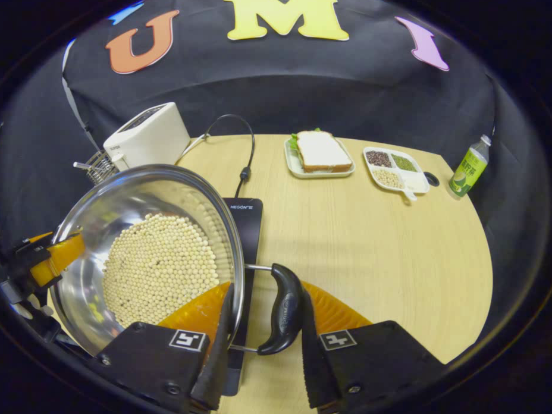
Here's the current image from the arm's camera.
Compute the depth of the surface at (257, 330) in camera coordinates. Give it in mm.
The surface at (257, 330) sits about 207 millimeters away.
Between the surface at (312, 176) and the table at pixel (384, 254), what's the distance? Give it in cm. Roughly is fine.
Straight line: 22 centimeters.
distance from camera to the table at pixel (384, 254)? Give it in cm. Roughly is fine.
28 centimeters from the camera.
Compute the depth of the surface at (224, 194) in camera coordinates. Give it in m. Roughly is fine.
Depth: 0.37 meters.
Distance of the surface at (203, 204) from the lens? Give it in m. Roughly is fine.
The depth is 0.19 meters.
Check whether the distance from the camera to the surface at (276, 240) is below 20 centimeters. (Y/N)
N
